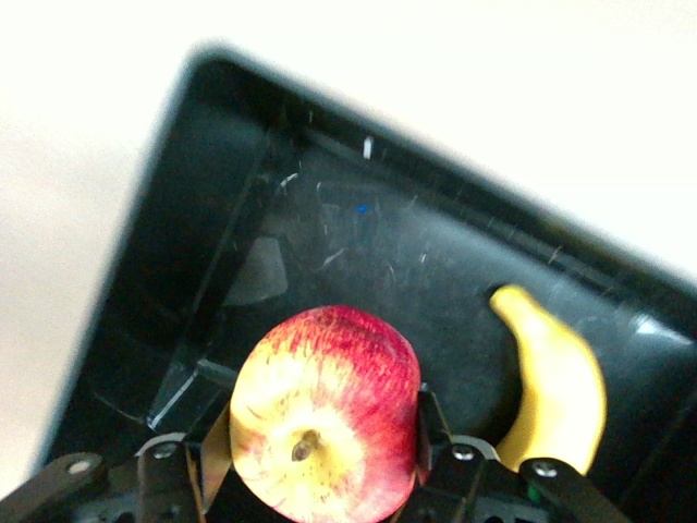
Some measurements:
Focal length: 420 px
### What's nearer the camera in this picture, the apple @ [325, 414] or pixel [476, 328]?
The apple @ [325, 414] is closest.

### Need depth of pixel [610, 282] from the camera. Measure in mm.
Roughly 243 mm from the viewpoint.

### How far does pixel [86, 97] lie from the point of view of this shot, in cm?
24.3 cm or so.

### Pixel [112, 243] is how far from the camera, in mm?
259 mm.

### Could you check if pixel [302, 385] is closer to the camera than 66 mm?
no

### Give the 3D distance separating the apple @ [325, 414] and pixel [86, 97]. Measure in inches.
Around 9.3 in, point to point.

